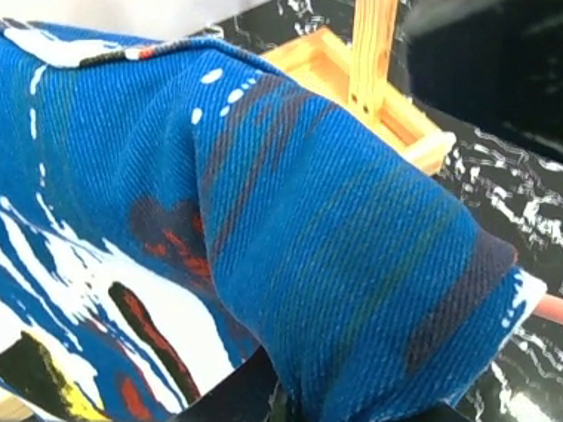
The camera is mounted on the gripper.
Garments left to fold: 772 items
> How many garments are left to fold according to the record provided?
There are 772 items left to fold.
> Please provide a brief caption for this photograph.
Patterned blue fabric above a marbled surface
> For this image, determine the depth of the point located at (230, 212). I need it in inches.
Approx. 4.1in
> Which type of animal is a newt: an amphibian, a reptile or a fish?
An amphibian
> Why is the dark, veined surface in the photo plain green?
The surface is not plain green; it is black with white marble-like veining.
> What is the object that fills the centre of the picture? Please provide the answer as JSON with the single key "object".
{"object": "blue patterned fabric"}
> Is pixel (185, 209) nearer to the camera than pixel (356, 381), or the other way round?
Pixel (356, 381)
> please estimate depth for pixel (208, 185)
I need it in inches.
Approx. 4.2in
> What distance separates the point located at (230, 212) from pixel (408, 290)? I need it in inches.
Approx. 1.4in
